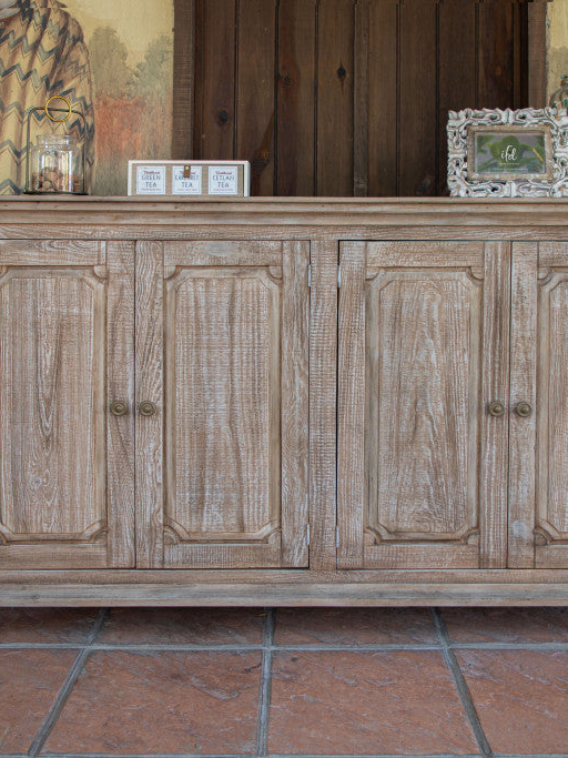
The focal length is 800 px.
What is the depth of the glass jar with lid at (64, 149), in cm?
283.6
